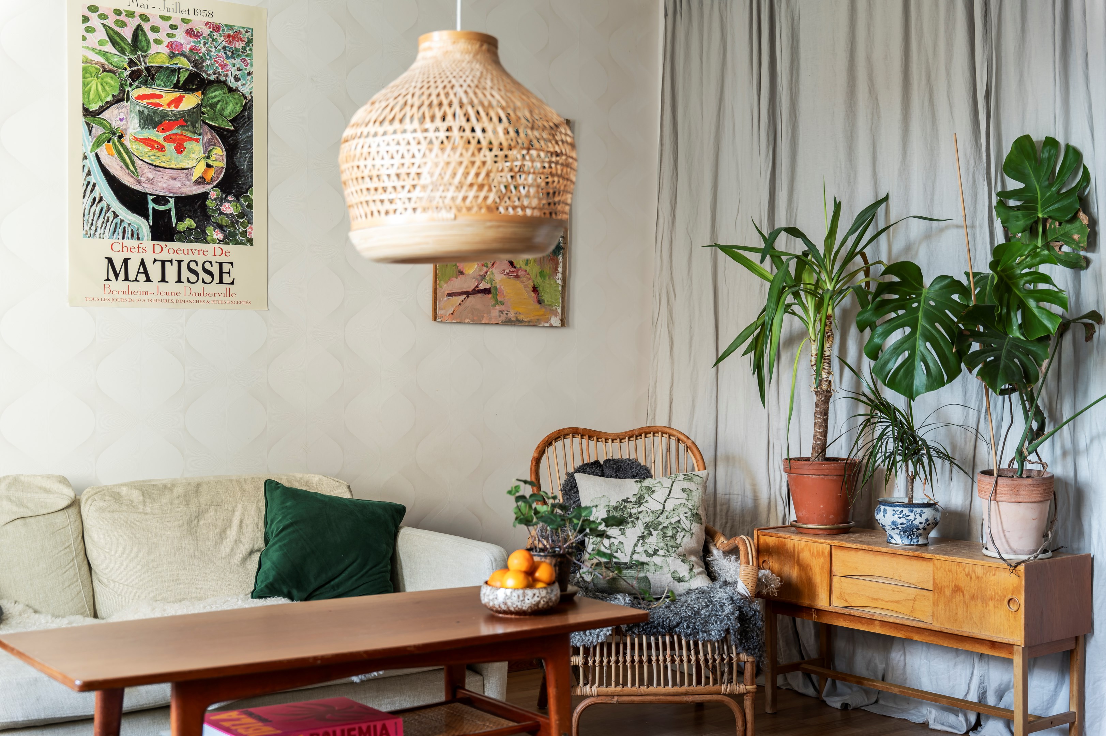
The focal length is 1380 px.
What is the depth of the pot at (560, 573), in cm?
342.1
